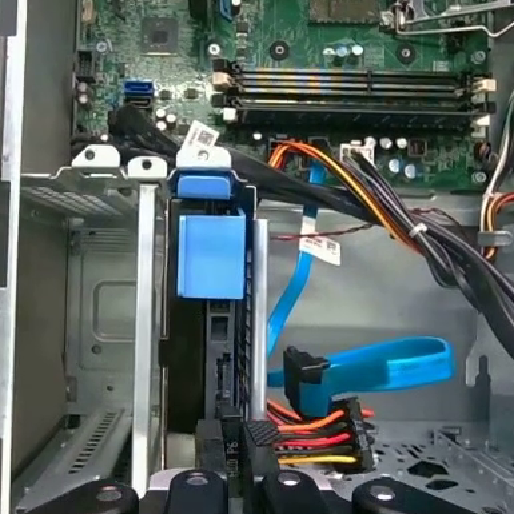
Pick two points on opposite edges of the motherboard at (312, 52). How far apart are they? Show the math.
Actual span ≈ 24.0 cm
Edges: (79, 52), (489, 52)
Span in the image = 489 − 79 = 410 px
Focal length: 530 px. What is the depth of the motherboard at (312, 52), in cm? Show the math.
Distance = focal length × actual span ÷ span in the image = 530 × 24.0 ÷ 410 = 31.0 cm
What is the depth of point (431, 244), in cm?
24.8
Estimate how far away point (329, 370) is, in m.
0.191
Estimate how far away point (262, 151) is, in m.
0.307
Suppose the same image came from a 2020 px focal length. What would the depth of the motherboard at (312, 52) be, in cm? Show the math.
Distance = focal length × actual span ÷ span in the image = 2020 × 24.0 ÷ 410 = 118.2 cm
